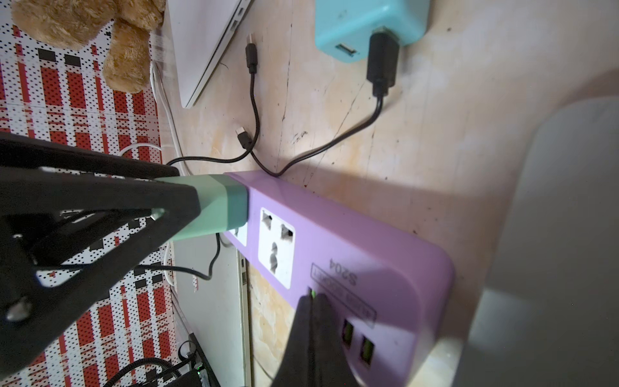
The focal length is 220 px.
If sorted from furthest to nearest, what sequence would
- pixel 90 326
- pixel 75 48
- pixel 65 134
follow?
pixel 90 326 → pixel 65 134 → pixel 75 48

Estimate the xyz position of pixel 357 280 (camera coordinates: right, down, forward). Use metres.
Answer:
(0.017, 0.032, 0.082)

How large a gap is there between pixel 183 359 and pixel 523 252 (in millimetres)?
503

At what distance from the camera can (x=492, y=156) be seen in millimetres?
74

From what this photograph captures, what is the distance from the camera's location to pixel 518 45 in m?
0.07

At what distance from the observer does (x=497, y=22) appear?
2.75 inches

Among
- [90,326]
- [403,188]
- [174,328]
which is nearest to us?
[403,188]

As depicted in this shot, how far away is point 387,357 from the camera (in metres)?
0.07

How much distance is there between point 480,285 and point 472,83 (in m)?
0.07

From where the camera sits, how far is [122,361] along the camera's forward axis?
1.744ft

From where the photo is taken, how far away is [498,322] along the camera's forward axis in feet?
0.22

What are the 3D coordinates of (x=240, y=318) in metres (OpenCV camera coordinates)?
(-0.071, 0.120, 0.219)

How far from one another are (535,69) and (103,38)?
2.461 feet

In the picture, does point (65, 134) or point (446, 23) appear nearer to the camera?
point (446, 23)

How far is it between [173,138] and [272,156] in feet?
1.02

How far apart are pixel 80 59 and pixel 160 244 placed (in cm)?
63.3

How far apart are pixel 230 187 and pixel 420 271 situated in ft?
0.36

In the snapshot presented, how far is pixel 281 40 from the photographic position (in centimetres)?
15.0

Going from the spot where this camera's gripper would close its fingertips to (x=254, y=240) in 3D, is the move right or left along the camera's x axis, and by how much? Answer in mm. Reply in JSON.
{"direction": "left", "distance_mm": 37}

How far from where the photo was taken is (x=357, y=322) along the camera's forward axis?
83 mm

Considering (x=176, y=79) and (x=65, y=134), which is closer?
(x=176, y=79)

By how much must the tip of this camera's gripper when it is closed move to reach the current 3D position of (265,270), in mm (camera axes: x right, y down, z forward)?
(-28, -6, 34)

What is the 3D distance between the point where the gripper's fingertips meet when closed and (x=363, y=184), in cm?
6.2

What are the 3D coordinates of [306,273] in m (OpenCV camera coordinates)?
(-0.002, 0.037, 0.103)

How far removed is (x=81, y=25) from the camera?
30.7cm

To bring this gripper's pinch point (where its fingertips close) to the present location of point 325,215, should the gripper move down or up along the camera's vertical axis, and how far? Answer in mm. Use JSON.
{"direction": "up", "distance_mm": 39}

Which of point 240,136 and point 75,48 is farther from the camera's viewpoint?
point 75,48
